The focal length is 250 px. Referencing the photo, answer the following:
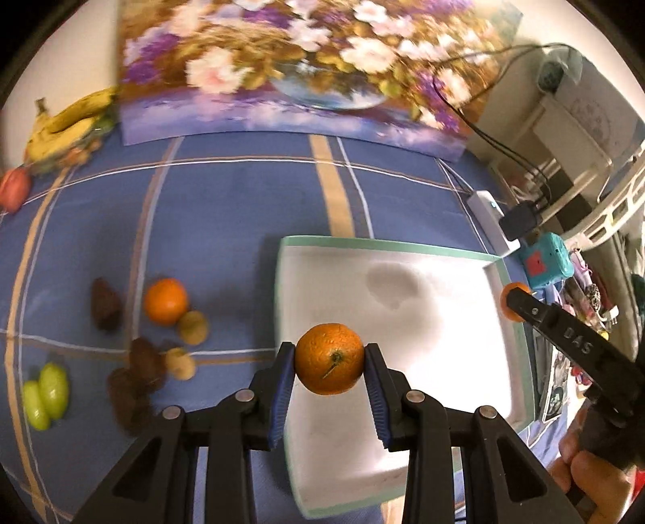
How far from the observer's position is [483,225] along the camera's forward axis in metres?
0.34

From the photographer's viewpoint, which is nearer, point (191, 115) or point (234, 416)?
point (234, 416)

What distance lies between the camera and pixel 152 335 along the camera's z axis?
0.17 meters

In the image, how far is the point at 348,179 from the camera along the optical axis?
292mm

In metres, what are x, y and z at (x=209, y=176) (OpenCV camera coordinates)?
(-0.135, -0.124, 0.245)

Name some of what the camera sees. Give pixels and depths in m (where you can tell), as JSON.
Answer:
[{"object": "dark brown fruits", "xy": [133, 383], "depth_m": 0.134}, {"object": "white tray", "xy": [499, 363], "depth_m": 0.246}, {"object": "orange", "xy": [329, 358], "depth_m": 0.100}, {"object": "green grapes", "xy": [44, 394]}, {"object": "flower painting", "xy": [282, 69]}]

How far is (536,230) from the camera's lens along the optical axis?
384mm

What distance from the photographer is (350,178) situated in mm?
293

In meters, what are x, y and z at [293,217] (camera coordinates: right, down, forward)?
(-0.033, -0.068, 0.248)

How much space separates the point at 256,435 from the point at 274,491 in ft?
0.50

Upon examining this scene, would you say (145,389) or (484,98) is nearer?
(145,389)

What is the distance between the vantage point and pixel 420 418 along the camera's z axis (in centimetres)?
6.3

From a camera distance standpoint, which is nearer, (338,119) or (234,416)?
(234,416)

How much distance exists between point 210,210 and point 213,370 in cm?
15.7

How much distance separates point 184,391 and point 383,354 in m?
0.18

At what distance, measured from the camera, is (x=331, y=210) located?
261 millimetres

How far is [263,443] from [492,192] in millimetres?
570

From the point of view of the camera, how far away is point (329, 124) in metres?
0.31
